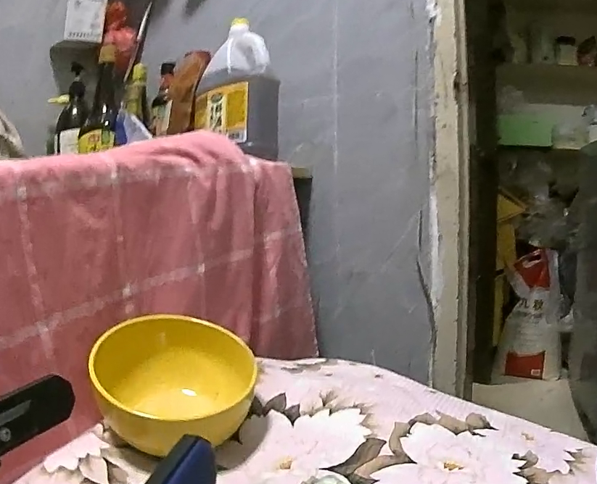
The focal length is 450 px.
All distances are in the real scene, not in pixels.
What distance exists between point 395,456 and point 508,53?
1930 mm

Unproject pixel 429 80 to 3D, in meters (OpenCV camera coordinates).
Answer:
(0.197, -0.267, 0.668)

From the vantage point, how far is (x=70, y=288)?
35.4 cm

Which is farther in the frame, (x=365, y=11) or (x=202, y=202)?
(x=365, y=11)

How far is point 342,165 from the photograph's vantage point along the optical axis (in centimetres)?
74.6

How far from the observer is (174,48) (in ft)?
2.964

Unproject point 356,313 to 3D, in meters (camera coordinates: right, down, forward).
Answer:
(0.100, 0.123, 0.760)

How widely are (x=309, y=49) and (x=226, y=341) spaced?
0.569m

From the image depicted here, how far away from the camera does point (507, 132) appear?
1.631m

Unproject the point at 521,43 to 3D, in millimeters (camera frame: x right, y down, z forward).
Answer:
(924, -936, 1676)

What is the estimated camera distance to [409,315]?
28.36 inches

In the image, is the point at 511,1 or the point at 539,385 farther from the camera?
the point at 511,1

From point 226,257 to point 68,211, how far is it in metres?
0.223

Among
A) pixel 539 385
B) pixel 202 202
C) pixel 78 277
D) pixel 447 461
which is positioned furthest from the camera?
pixel 539 385

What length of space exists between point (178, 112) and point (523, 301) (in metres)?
1.303

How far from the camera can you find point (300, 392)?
0.383 meters

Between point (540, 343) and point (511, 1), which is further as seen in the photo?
point (511, 1)

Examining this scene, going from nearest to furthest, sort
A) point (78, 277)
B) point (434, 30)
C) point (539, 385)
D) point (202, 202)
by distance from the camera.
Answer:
point (78, 277) < point (202, 202) < point (434, 30) < point (539, 385)

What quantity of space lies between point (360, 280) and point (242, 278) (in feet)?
0.848

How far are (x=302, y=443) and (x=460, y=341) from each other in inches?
18.94

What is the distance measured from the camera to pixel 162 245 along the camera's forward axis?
0.457 m

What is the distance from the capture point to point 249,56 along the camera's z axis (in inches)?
26.31

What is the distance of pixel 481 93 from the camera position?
1.395m
